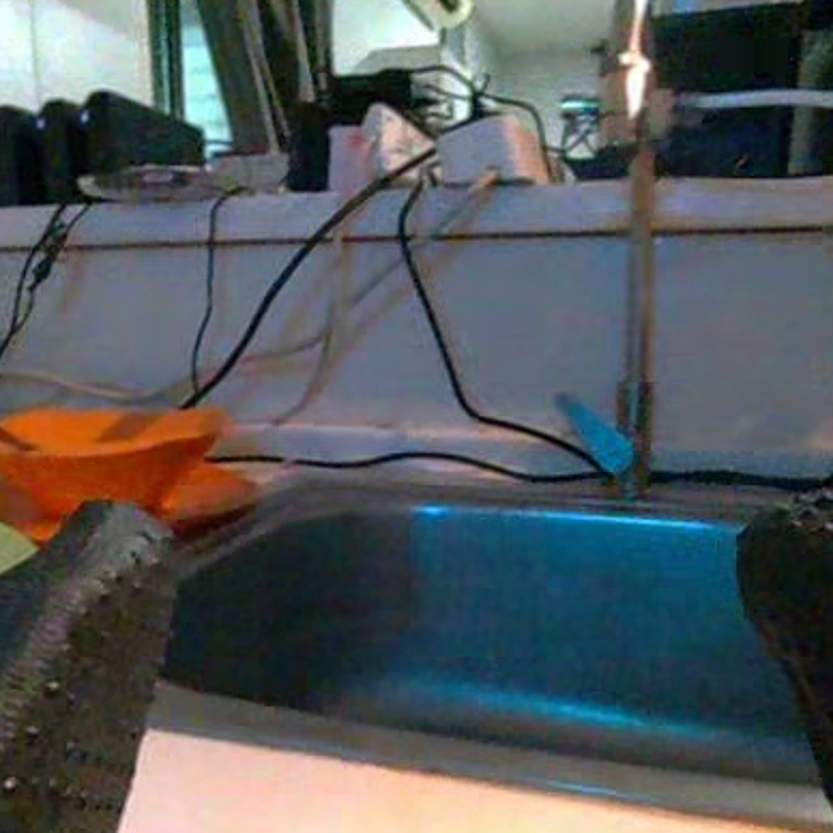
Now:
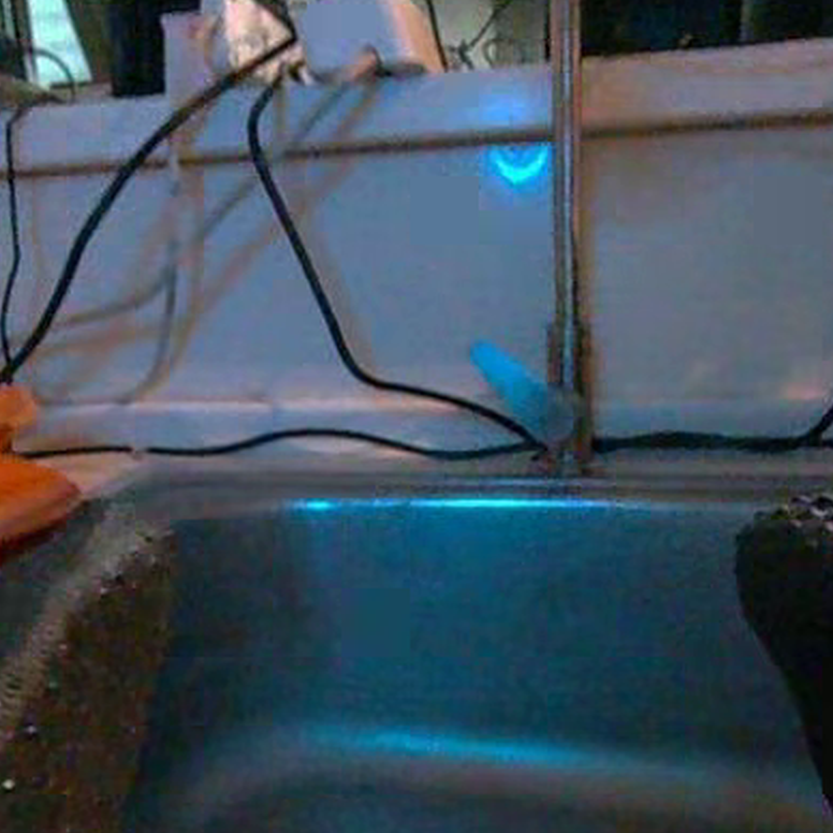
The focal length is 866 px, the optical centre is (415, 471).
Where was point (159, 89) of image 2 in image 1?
[324, 182]
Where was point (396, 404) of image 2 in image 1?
[496, 436]
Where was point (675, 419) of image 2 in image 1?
[720, 460]
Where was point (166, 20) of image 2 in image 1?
[332, 132]
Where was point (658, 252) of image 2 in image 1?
[710, 326]
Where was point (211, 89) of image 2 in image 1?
[369, 189]
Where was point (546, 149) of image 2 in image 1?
[625, 243]
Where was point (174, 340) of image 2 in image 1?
[323, 376]
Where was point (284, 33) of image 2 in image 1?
[424, 143]
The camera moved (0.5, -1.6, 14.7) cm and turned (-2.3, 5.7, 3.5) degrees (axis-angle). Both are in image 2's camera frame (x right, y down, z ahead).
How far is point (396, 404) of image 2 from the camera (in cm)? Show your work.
Match in image 1: (496, 436)
Lens distortion: small
With the camera's turn undone = (496, 436) rotated by (2.3, -5.7, -3.5) degrees = (406, 399)
Shift in x = 406 − 396 = 10 px
Pixels from centre = 406 − 415 = -9 px
Depth = (focal length × move right − pixels from centre × move ahead) ÷ shift = (866 × 0.5 − (-9) × 14.7) ÷ 10 = (433 − (-132.3)) ÷ 10 = 565.3 ÷ 10 = 56.5 cm
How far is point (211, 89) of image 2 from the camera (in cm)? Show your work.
Match in image 1: (369, 189)
Lens distortion: small
With the camera's turn undone = (369, 189) rotated by (2.3, -5.7, -3.5) degrees = (262, 153)
Shift in y = 153 − 89 = 64 px
Pixels from centre = 153 − 471 = -318 px
Depth = (focal length × move down − pixels from centre × move ahead) ÷ shift = (866 × (-1.6) − (-318) × 14.7) ÷ 64 = (-1385.6 − (-4674.6)) ÷ 64 = 3289 ÷ 64 = 51.4 cm
